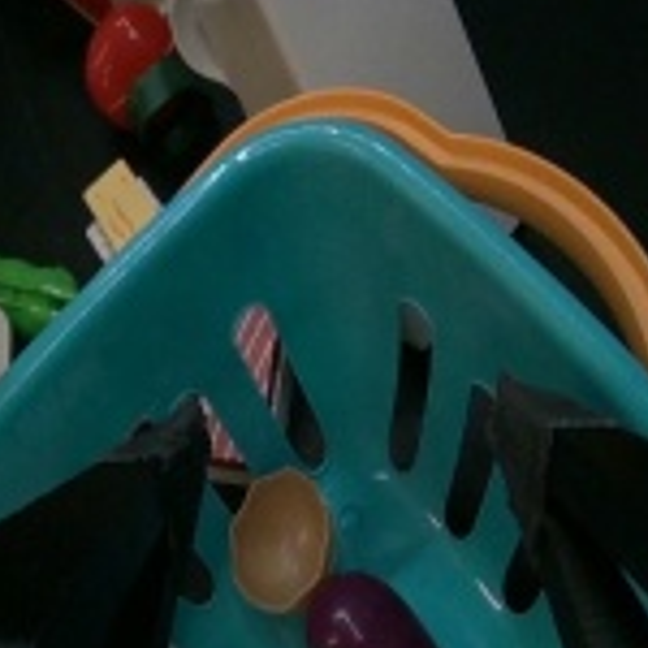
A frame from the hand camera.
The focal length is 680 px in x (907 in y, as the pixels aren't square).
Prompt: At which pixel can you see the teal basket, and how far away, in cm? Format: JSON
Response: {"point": [494, 265], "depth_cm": 18.8}

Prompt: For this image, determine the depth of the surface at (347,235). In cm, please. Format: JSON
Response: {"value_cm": 22.2}

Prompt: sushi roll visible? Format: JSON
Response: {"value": false}

